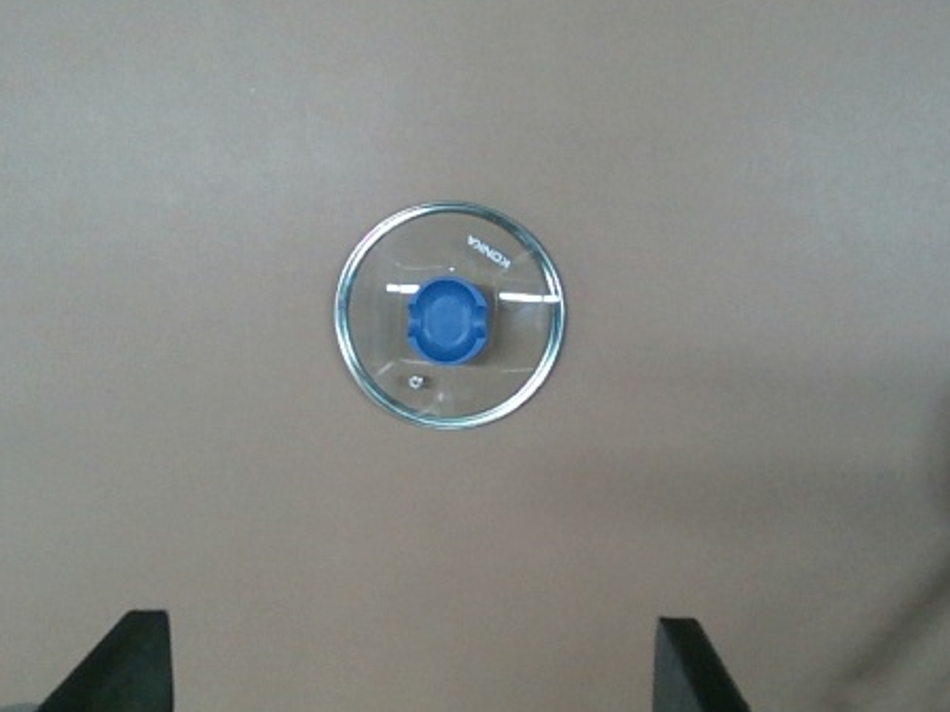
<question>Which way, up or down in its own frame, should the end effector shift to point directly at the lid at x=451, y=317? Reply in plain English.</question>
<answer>In the gripper's frame, the vertical direction toward the lid at x=451, y=317 is up.</answer>
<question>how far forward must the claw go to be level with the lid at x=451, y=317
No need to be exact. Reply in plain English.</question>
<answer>The forward offset of the lid at x=451, y=317 from the gripper's fingertips along the tool axis is 41 centimetres.</answer>
